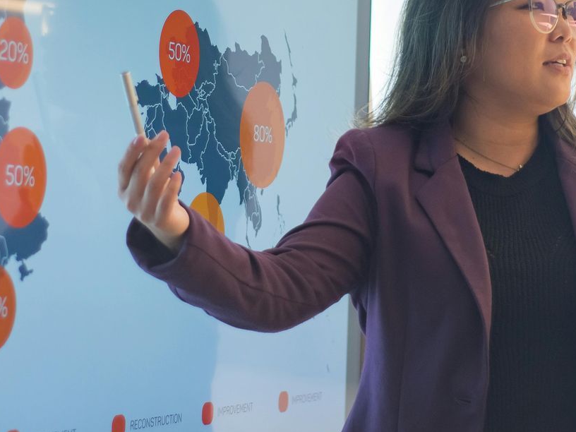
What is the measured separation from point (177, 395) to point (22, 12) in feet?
2.00

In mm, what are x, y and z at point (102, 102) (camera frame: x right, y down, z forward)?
(-258, -159, 1582)

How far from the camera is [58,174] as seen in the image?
5.02 ft

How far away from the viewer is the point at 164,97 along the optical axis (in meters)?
1.69

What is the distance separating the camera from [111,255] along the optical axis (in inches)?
63.2

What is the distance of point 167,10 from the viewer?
1.68 meters

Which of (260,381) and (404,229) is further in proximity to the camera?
(260,381)

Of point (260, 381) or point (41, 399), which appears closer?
point (41, 399)

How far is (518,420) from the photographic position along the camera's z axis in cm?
145

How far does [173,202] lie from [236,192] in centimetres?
64

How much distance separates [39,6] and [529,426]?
827 mm

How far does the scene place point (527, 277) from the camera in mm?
1478

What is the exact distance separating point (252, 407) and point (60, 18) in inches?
28.2

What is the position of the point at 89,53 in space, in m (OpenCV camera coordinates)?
(-0.27, -0.22, 1.56)

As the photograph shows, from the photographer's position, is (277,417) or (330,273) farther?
(277,417)

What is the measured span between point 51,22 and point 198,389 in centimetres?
60

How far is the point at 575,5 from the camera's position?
5.21 ft

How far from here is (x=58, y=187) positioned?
153 centimetres

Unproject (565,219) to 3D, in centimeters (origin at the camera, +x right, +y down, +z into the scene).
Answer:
(37, 0, 152)

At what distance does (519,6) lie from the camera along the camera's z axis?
156 centimetres

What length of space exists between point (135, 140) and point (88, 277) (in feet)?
1.51
